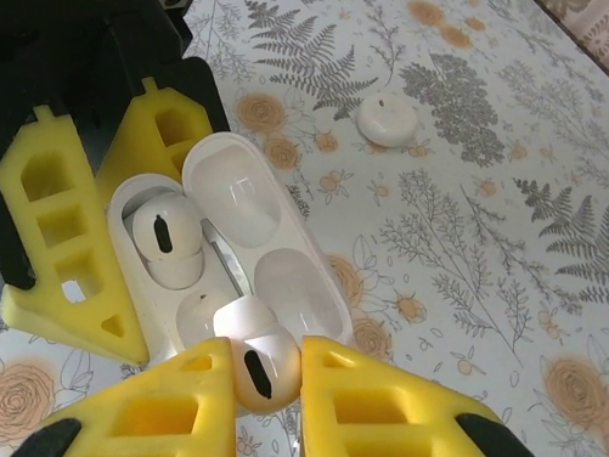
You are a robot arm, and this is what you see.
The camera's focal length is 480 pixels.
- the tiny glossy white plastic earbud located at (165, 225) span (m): 0.021
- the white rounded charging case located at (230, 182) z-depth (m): 0.115
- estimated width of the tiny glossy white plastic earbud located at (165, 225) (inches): 0.6
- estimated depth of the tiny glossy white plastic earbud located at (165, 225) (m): 0.104
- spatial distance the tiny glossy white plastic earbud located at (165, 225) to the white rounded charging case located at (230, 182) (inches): 0.8
